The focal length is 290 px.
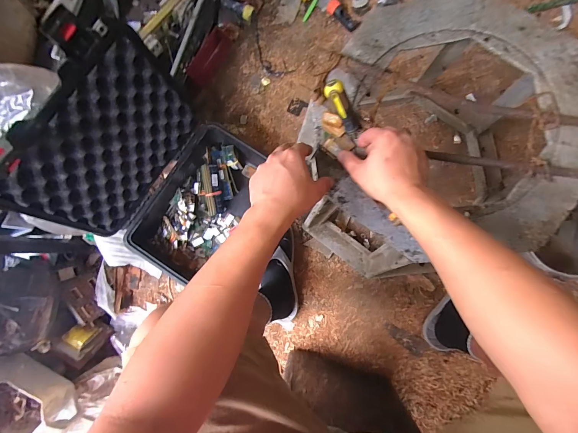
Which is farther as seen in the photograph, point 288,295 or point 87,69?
point 288,295

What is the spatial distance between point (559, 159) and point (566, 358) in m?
0.326

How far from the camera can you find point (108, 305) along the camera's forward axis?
0.756 meters

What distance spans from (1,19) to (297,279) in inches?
40.73

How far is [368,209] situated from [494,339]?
0.218 meters

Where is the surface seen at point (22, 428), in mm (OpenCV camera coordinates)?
(-571, 455, 620)

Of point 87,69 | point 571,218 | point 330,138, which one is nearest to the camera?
point 330,138

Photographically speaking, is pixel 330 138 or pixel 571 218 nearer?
pixel 330 138

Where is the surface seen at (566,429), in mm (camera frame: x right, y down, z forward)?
(186, 143, 194)

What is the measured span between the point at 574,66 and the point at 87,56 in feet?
2.409

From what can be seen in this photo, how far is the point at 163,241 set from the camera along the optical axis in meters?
0.749

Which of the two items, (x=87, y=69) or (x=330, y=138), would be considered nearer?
(x=330, y=138)

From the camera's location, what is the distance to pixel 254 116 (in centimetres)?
83.4

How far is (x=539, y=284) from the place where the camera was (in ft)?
0.728

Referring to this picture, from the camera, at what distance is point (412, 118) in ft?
2.576

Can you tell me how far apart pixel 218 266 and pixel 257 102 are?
674 mm

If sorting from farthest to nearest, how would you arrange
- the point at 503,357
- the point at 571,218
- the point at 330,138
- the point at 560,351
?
the point at 571,218 → the point at 330,138 → the point at 503,357 → the point at 560,351

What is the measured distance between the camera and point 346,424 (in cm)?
72.4

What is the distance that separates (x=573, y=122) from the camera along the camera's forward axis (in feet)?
1.280

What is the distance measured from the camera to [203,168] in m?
0.761

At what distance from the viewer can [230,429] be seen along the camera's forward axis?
30.6cm

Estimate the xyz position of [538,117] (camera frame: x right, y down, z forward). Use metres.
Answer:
(0.348, -0.138, 0.402)

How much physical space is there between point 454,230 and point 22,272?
97.0 centimetres
